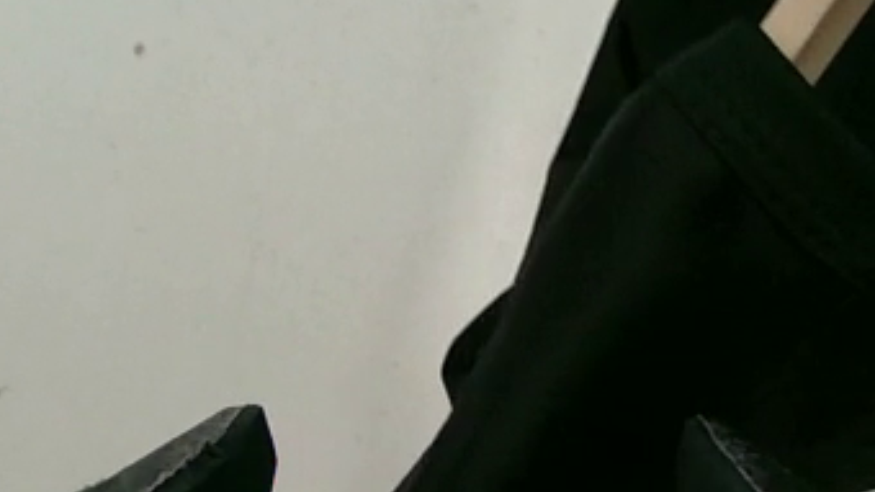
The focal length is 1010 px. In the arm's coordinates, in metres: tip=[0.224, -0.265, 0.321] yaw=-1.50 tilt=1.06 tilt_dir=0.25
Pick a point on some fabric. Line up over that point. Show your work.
Fabric: pixel (837, 269)
Going straight down, the gripper lands at: (477, 438)
Gap right in the picture ≈ 0.053 m
Gap up in the picture ≈ 0.022 m
Picture right, in the arm's axes = (cos(yaw), sin(yaw)) = (cos(-1.50), sin(-1.50)) = (0.071, -0.997)
Picture up, in the arm's axes = (-sin(yaw), cos(yaw)) = (0.997, 0.071)
Move = gap right × picture right + gap up × picture up = 0.053 × (0.071, -0.997) + 0.022 × (0.997, 0.071) = (0.026, -0.051) m
Target = tip + move = (0.224, -0.265) + (0.026, -0.051) = (0.250, -0.316) m
Length of the move = √(0.026² + (-0.051)²) = 0.057 m
Already lined up (within 0.02 m)? 0.057 ≥ 0.02, so no
